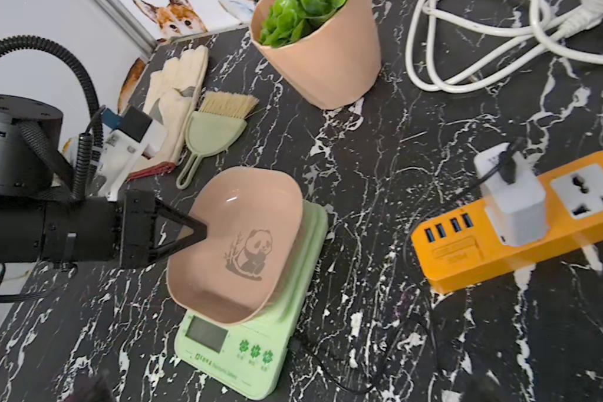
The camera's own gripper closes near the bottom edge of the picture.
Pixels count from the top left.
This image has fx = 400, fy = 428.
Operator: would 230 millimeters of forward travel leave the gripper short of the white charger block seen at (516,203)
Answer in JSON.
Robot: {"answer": false}
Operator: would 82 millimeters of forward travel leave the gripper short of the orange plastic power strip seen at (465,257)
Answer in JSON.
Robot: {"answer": true}
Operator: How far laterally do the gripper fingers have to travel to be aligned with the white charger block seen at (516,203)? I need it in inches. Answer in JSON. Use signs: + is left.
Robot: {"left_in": -5.8}
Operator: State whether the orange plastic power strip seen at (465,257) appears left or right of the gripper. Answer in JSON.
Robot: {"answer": "right"}
